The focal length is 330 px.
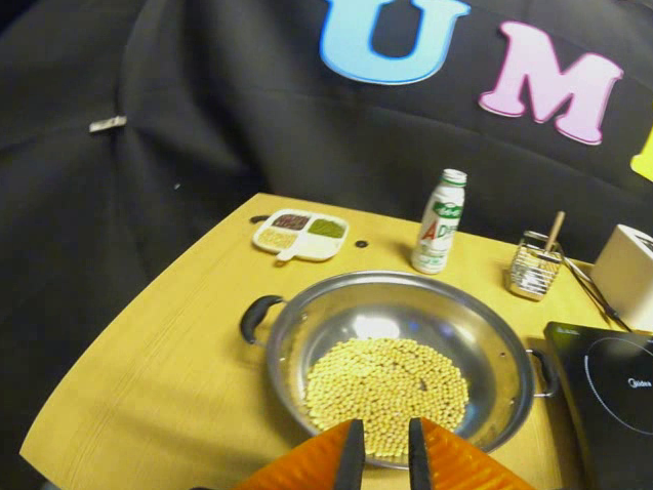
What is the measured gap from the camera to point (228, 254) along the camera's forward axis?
558 mm

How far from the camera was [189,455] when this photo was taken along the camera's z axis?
0.233m

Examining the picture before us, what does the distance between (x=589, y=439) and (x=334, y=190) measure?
2.480ft

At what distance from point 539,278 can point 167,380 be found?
607 mm

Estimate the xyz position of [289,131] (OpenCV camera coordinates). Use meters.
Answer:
(-0.096, -0.304, 0.737)

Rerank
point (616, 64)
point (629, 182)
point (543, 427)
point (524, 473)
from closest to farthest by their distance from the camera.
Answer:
1. point (524, 473)
2. point (543, 427)
3. point (616, 64)
4. point (629, 182)

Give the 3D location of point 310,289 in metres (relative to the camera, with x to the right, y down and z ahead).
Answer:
(-0.020, 0.058, 0.378)

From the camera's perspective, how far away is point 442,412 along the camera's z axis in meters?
0.289

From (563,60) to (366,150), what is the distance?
577 millimetres

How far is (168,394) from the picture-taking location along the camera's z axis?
0.297m

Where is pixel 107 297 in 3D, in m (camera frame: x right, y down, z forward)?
(-0.615, 0.142, 0.745)

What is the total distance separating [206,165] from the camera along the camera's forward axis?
780 millimetres

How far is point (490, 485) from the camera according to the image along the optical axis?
0.066m

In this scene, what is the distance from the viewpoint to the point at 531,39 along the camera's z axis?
20.37 inches

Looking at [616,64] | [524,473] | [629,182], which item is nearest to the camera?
[524,473]

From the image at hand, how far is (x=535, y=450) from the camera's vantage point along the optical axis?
235mm

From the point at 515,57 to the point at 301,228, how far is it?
0.667 meters

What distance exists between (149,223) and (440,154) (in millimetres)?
767

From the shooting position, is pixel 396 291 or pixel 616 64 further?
pixel 616 64

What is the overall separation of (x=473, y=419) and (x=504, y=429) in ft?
0.164

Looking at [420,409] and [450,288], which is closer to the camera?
[420,409]

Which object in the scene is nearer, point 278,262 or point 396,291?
point 396,291

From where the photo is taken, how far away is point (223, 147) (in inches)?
30.26
